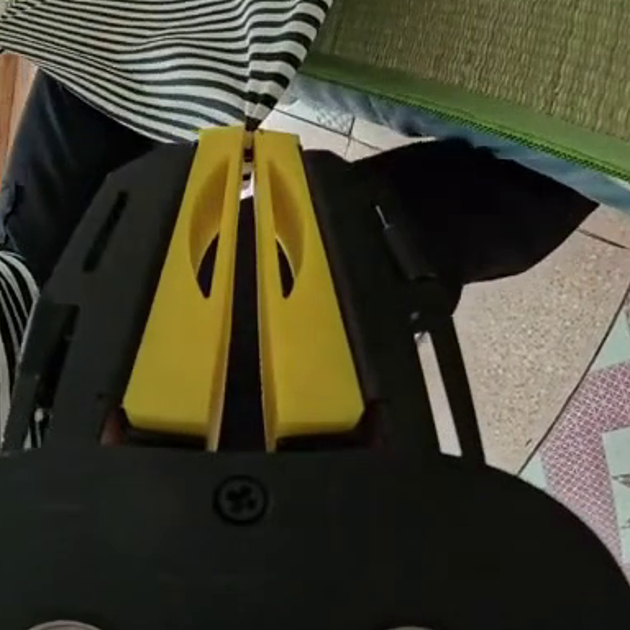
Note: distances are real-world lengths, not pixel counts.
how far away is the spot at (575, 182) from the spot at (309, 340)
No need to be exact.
about 0.28 m
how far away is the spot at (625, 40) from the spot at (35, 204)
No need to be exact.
about 0.69 m
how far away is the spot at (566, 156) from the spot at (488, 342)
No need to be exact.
about 0.75 m
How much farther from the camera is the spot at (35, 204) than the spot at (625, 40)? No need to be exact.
about 0.36 m
